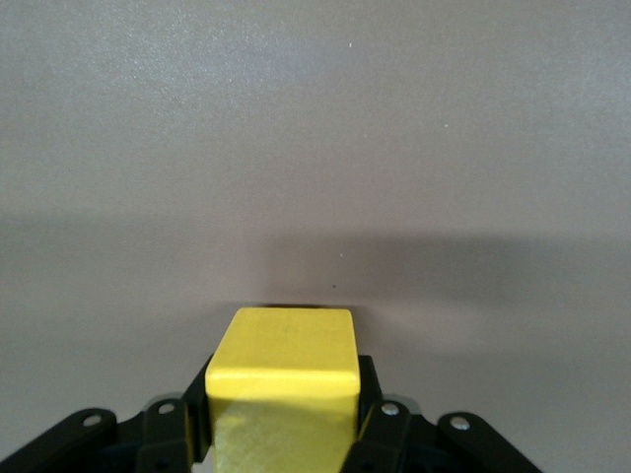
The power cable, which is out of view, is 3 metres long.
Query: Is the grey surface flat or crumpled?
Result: The grey surface is flat.
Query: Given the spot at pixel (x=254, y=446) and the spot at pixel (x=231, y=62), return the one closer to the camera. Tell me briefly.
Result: Going with the spot at pixel (x=254, y=446).
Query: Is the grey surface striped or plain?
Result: It is plain, apart from a few tiny specks.
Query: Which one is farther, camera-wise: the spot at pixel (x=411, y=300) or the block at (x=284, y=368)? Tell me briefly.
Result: The spot at pixel (x=411, y=300) is further.
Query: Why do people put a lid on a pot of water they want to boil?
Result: To trap heat so it boils faster
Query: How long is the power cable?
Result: The power cable is 3 metres long.
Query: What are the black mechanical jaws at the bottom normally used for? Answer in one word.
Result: Grasping
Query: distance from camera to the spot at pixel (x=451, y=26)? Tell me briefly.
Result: Looks like 0.153 m.
